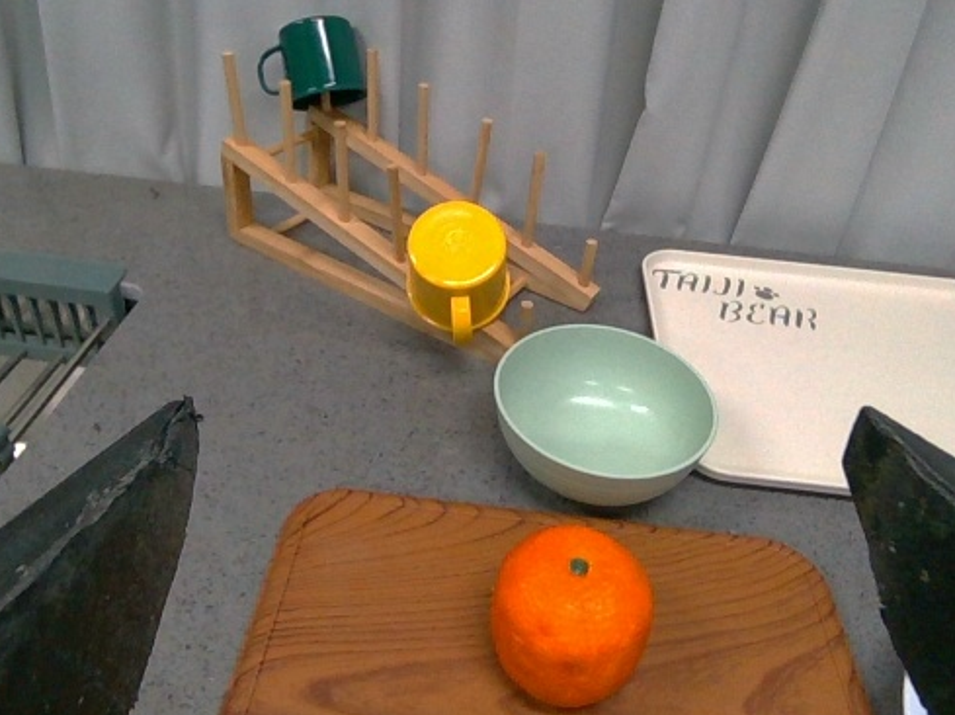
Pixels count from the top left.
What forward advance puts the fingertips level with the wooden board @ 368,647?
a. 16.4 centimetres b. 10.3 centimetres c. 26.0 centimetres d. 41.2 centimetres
a.
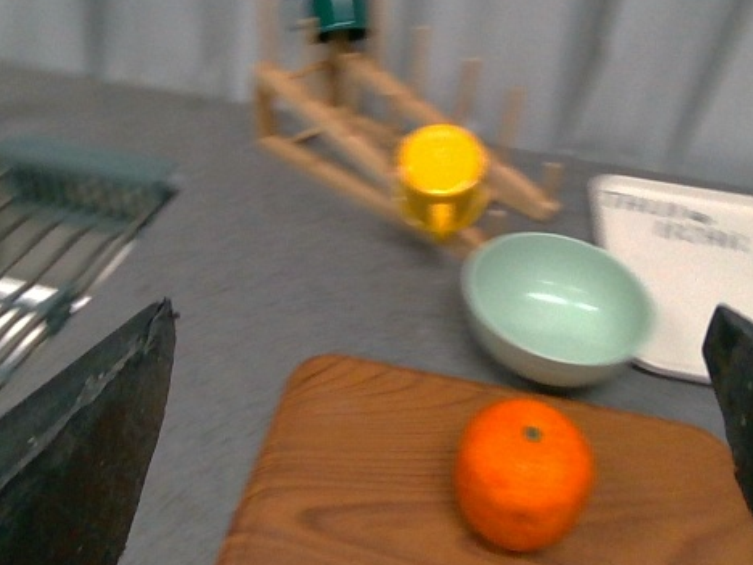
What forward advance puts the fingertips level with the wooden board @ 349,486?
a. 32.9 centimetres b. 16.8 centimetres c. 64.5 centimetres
b.
